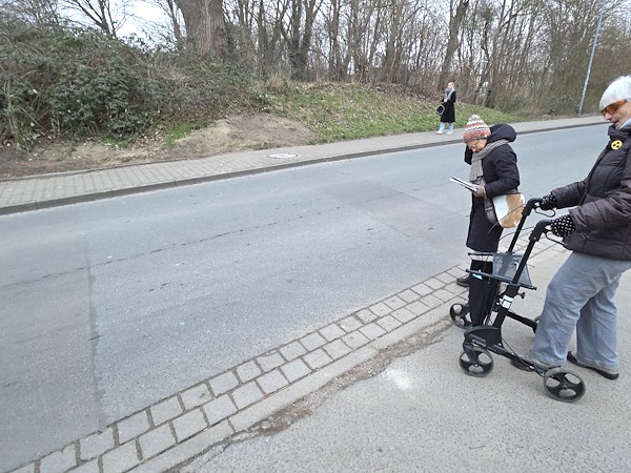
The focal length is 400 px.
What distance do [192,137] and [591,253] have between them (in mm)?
10477

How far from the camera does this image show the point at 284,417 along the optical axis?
2.46 m

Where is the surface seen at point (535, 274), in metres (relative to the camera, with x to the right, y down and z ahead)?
(2.37, 0.41, 4.09)

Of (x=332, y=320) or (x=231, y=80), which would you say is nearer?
(x=332, y=320)

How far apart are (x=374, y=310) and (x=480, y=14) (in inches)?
988

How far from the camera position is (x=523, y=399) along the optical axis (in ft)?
8.08

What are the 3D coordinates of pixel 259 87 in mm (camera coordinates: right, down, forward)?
(-1923, -5235, 14104)

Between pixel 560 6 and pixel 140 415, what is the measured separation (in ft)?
95.7

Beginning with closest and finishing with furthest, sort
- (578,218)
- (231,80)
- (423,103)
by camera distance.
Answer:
(578,218), (231,80), (423,103)

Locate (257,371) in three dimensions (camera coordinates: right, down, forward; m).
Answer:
(-0.40, 0.96, 2.86)

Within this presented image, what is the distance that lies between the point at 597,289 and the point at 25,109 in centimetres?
1190

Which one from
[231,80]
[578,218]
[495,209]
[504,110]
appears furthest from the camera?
[504,110]

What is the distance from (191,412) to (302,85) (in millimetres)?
15772

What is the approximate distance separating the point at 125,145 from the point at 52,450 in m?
9.43

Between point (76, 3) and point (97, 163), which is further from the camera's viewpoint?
point (76, 3)

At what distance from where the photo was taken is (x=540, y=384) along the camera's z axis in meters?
2.58

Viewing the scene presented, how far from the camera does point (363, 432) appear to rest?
2.30 meters

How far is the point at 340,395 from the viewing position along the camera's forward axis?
259cm

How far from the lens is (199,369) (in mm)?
2922

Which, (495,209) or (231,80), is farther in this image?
(231,80)

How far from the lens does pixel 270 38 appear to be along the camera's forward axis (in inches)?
841

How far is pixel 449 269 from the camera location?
14.0 feet

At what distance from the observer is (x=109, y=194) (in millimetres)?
7412
